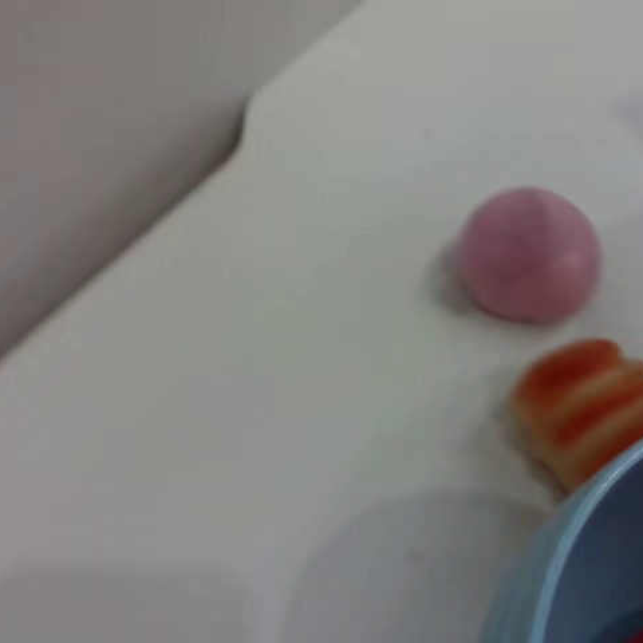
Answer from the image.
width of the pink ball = 7 centimetres
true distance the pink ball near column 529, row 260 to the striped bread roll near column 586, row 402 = 8 centimetres
